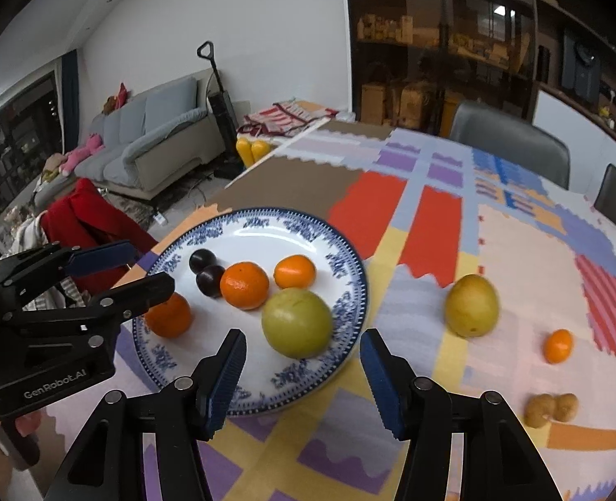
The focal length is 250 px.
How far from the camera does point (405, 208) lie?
11.67 inches

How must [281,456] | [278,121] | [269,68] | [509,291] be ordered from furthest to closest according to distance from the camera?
[269,68] > [278,121] > [509,291] > [281,456]

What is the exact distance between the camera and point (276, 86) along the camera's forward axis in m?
1.467

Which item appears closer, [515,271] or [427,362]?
[427,362]

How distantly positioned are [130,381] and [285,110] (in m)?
1.506

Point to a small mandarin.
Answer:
[558, 346]

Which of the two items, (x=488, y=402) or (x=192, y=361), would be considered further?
(x=192, y=361)

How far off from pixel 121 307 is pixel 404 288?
0.211 meters

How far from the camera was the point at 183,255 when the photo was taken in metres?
0.248

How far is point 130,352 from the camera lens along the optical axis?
178 mm

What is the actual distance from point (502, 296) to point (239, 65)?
1.982 m

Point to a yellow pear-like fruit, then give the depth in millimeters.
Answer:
(471, 306), 151 millimeters

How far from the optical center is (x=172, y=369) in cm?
16.0

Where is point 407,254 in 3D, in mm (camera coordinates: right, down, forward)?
(100, 3, 242)

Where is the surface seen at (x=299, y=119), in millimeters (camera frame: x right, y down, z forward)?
(-44, -708, 1247)

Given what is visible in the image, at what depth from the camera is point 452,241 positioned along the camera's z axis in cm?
25.2

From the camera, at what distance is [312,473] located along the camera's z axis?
4.53 inches

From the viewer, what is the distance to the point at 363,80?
1.014 meters

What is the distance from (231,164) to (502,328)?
202.1 centimetres

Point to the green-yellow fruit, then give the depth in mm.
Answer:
[297,322], 151 mm
